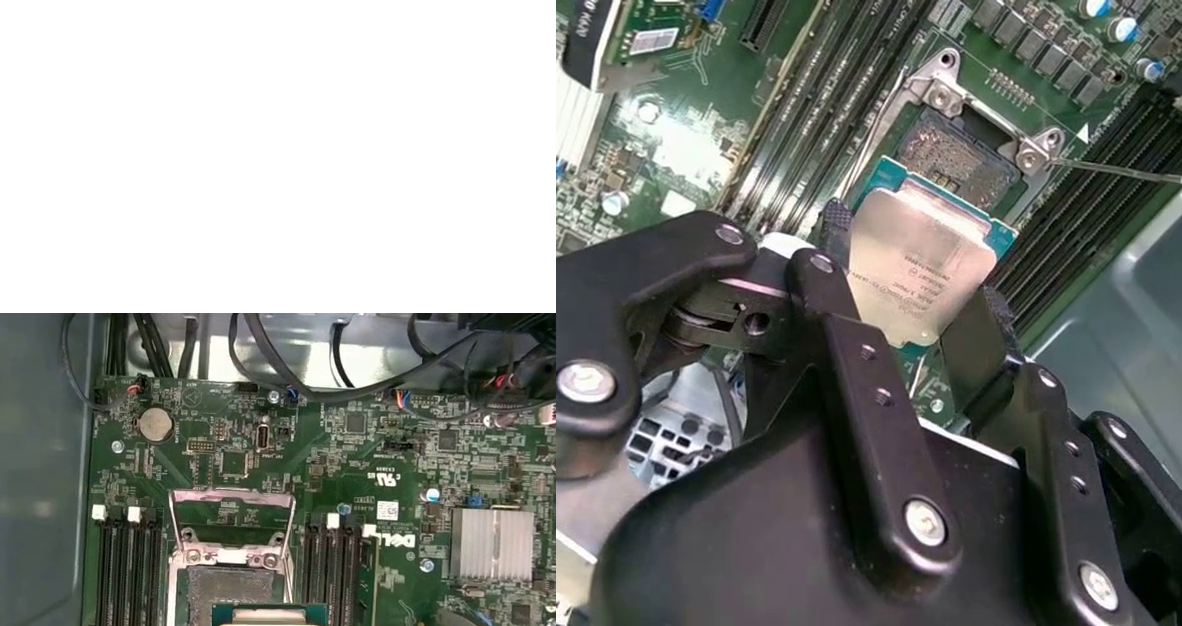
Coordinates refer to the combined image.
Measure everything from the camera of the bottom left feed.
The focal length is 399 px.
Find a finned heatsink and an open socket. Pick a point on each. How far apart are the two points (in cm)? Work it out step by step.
Finned heatsink: at (494, 543), depth ≈ 23.3 cm
Open socket: at (228, 580), depth ≈ 24.1 cm
Gap across the image ≈ 16.0 cm
Depth gap = 24.1 - 23.3 = 0.8 cm
Distance = sqrt(gap across the image^2 + depth gap^2) = sqrt(16.0^2 + 0.8^2) = 16.0 cm
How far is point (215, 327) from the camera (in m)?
0.260
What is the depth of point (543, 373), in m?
0.242
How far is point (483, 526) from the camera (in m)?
0.235
